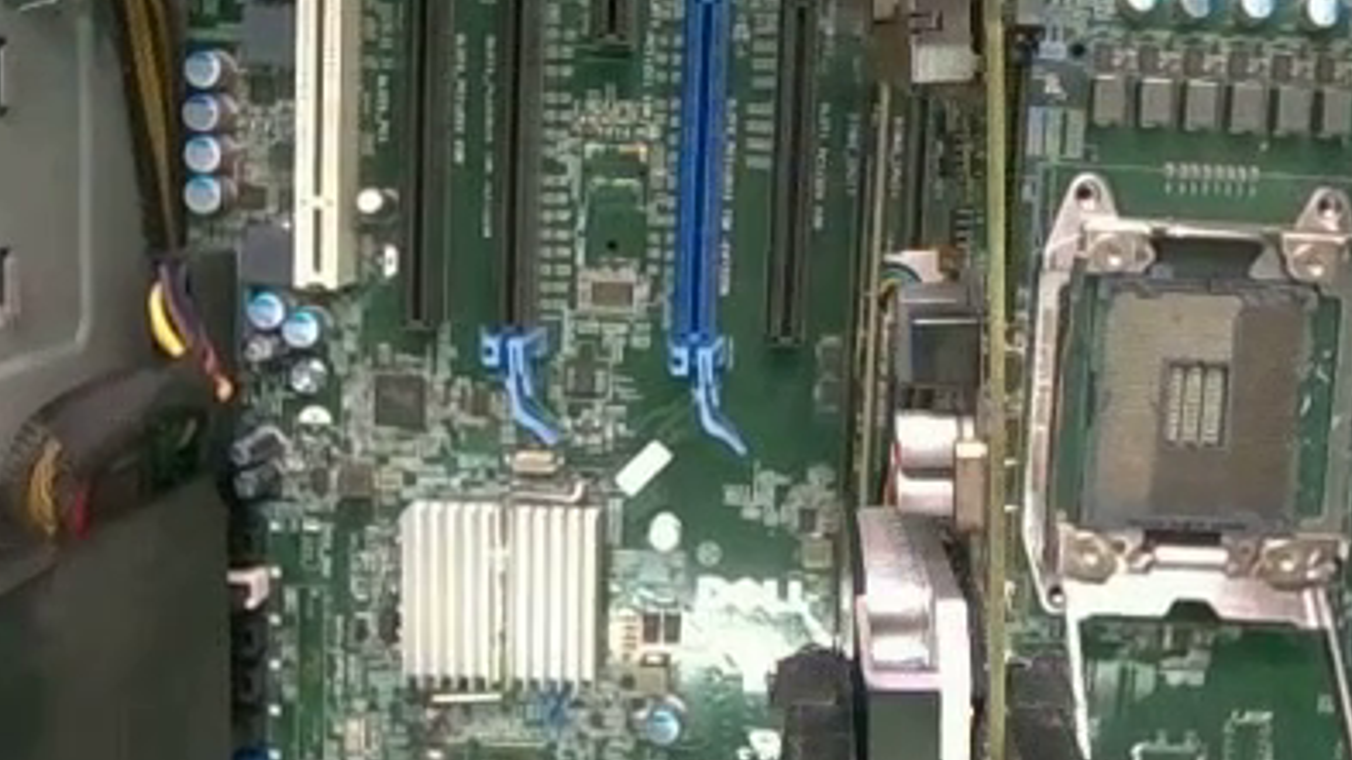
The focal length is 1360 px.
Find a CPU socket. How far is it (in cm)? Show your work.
Position in the image: (1192, 373)
Endpoints: (1184, 604), (1200, 223)
Size in pixels = sqrt((1200 - 1184)^2 + (604 - 223)^2) = 381 px
Real size ≈ 8.7 cm
Depth = focal length * real size / size in pixels = 1360 * 8.7 / 381 = 31.1 cm
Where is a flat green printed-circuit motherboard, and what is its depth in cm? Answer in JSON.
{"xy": [1205, 696], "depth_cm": 32.2}
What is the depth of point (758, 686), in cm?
31.6
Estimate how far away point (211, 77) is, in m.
0.29
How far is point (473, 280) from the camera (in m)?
0.30
